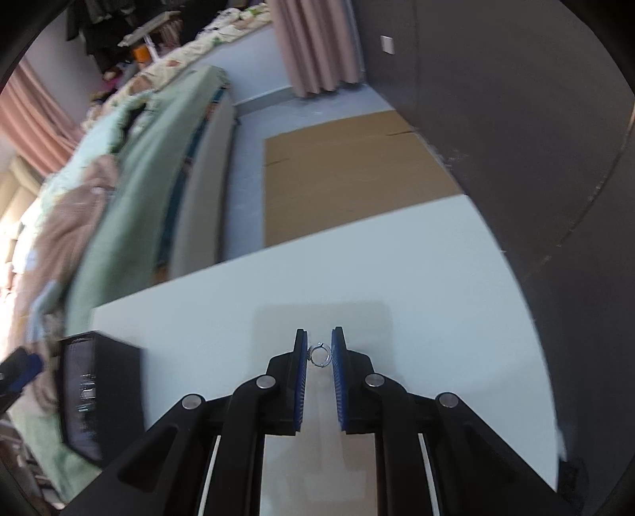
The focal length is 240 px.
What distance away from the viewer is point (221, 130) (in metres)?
0.922

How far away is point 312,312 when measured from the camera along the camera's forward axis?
16.3 centimetres

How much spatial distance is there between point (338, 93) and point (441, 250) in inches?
59.08

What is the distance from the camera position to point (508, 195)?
463mm

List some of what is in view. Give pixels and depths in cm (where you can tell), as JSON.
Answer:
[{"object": "small silver ring", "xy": [318, 354]}, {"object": "table", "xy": [357, 270], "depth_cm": 16.8}]

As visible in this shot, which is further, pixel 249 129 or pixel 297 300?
pixel 249 129

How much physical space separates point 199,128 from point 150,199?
1.579 feet

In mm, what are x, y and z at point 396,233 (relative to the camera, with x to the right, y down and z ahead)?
(58, -28, 173)

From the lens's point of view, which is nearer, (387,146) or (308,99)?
(387,146)

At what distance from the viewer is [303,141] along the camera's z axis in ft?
3.300

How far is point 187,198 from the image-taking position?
57.0 cm

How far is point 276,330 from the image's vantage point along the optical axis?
0.535 feet

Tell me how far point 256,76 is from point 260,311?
1.577 metres

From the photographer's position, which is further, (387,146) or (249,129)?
(249,129)

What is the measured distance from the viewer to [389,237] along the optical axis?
0.567 feet

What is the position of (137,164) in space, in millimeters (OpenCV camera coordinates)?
(-418, -249, 413)

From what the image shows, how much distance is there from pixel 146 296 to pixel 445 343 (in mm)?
268

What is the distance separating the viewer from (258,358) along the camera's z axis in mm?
157
